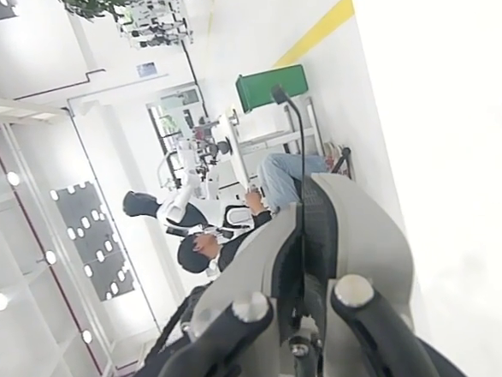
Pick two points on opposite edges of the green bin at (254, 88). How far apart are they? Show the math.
True span ≈ 47.2 cm
Edges: (239, 95), (304, 74)
Span in the image = √((304 - 239)² + (95 - 74)²) = 68 px
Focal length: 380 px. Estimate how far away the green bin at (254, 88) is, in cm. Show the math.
Distance = focal length × true span / span in the image = 380 × 47.2 / 68 = 263.8 cm
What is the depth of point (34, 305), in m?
6.445
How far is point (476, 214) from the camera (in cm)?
33.0
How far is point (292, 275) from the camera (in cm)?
15.9
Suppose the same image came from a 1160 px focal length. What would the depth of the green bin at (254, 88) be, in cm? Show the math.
Distance = focal length × true span / span in the image = 1160 × 47.2 / 68 = 805.2 cm
